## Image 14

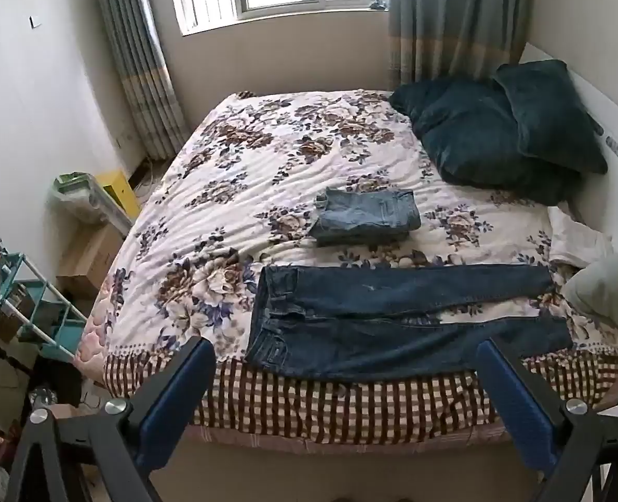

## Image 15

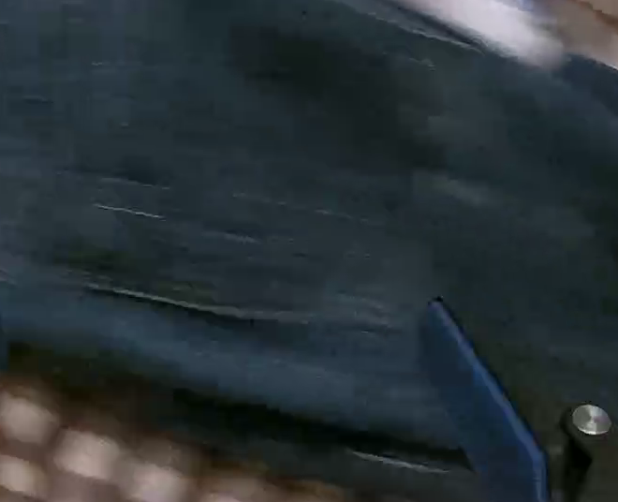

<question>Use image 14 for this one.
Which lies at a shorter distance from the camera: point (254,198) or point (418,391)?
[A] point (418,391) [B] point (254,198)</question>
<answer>A</answer>
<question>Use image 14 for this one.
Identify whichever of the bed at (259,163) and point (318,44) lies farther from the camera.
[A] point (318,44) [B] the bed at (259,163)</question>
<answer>A</answer>
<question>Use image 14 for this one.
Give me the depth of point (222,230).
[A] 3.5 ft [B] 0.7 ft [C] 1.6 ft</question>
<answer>A</answer>
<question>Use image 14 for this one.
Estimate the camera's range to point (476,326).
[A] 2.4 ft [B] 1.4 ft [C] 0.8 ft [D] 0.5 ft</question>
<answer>A</answer>
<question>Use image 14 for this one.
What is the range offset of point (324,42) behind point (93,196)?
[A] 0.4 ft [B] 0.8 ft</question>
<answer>B</answer>
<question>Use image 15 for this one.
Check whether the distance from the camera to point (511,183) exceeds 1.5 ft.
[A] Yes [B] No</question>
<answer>B</answer>
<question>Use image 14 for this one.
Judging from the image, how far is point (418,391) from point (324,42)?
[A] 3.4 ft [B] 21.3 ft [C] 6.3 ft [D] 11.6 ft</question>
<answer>C</answer>
